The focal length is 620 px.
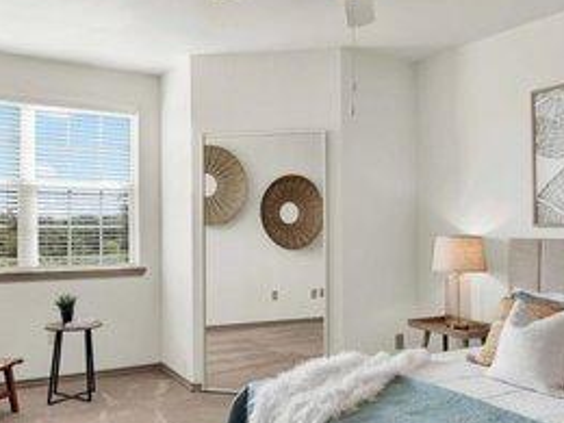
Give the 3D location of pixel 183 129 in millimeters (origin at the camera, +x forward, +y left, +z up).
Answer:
(5114, 788, 661)

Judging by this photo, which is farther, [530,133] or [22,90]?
[22,90]

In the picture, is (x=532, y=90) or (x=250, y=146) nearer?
(x=532, y=90)

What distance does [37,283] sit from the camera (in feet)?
16.7

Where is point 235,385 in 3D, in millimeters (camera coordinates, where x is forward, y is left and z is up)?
(4868, 358, -1367)

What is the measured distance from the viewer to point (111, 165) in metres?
5.49

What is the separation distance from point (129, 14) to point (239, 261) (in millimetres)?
2148

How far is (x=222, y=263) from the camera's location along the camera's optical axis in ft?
16.9

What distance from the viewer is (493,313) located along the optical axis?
433 centimetres

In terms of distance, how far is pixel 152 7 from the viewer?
390 cm

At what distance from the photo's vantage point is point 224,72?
194 inches

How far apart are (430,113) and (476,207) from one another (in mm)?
912

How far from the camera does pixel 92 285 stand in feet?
17.4

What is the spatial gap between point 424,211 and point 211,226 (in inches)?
67.9

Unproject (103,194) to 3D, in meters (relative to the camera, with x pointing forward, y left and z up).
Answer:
(5.45, 1.53, 0.14)

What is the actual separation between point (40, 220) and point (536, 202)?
3.82 metres

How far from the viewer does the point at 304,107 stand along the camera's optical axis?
15.9 feet

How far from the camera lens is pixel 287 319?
526 cm

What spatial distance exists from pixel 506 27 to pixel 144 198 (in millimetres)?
3267

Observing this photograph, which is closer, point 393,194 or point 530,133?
point 530,133

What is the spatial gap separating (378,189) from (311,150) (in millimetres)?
615
